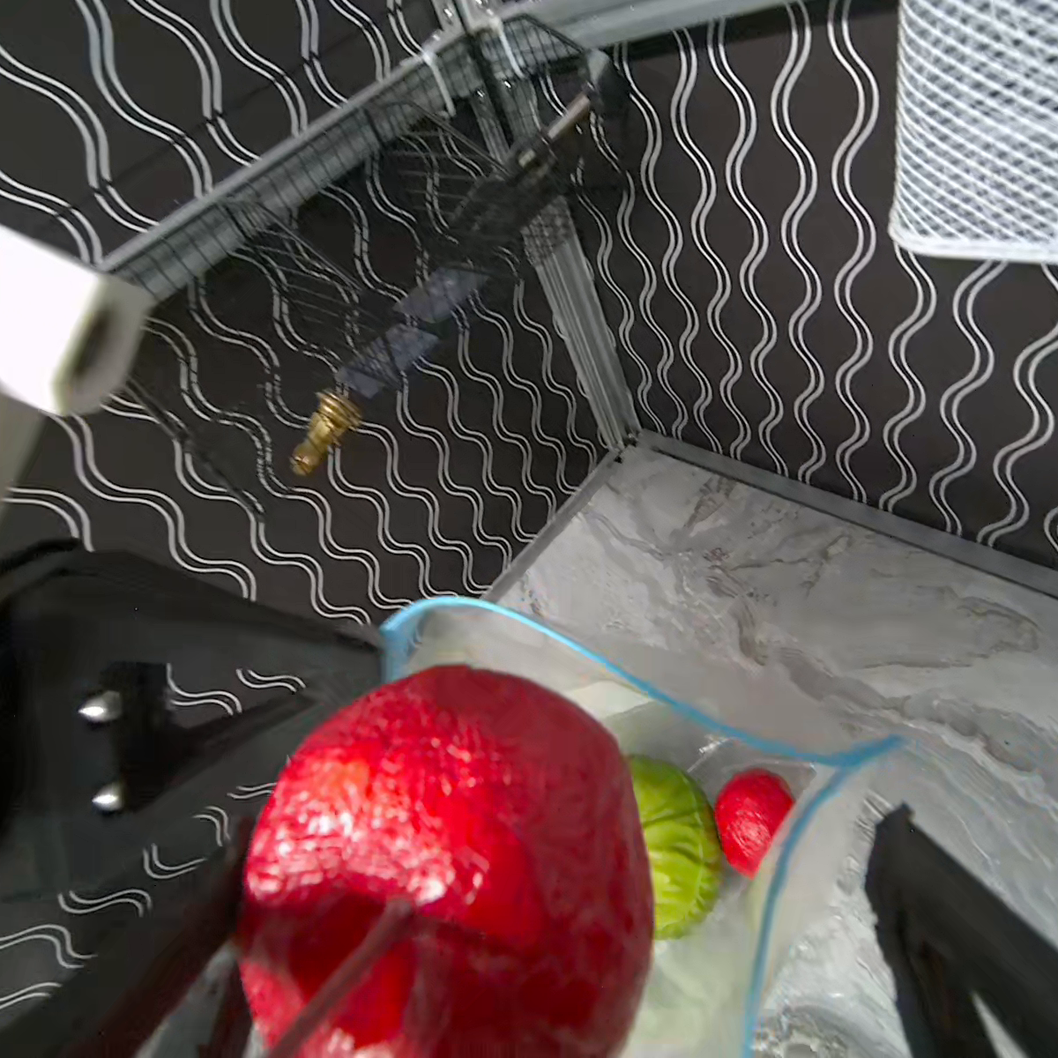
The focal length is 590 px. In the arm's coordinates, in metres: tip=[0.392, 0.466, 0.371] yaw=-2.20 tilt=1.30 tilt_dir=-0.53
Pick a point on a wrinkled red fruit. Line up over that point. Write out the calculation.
Wrinkled red fruit: at (456, 799)
Going straight down, the gripper lands at: (568, 850)
Offset right in the image ~ -0.004 m
Offset up in the image ~ -0.004 m
Image right, in the arm's axes = (cos(yaw), sin(yaw)) = (cos(-2.20), sin(-2.20)) = (-0.589, -0.808)
Image up, in the arm's axes = (-sin(yaw), cos(yaw)) = (0.808, -0.589)
Move = offset right * image right + offset up * image up = -0.004 * (-0.589, -0.808) + (-0.004) * (0.808, -0.589) = (-0.001, 0.006) m
New position = tip + move = (0.392, 0.466) + (-0.001, 0.006) = (0.391, 0.472) m
Distance to move = sqrt((-0.001)**2 + 0.006**2) = 0.006 m
Lined up before the move (within 0.02 m)? 0.006 < 0.02, so yes
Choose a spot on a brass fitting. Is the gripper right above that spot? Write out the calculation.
Brass fitting: at (338, 416)
Going straight down, the gripper lands at: (568, 850)
Offset right in the image ~ -0.172 m
Offset up in the image ~ 0.272 m
Image right, in the arm's axes = (cos(yaw), sin(yaw)) = (cos(-2.20), sin(-2.20)) = (-0.589, -0.808)
Image up, in the arm's axes = (-sin(yaw), cos(yaw)) = (0.808, -0.589)
Move = offset right * image right + offset up * image up = -0.172 * (-0.589, -0.808) + 0.272 * (0.808, -0.589) = (0.321, -0.021) m
New position = tip + move = (0.392, 0.466) + (0.321, -0.021) = (0.713, 0.445) m
Distance to move = sqrt(0.321**2 + (-0.021)**2) = 0.322 m
Lined up (within 0.02 m)? 0.322 >= 0.02, so no
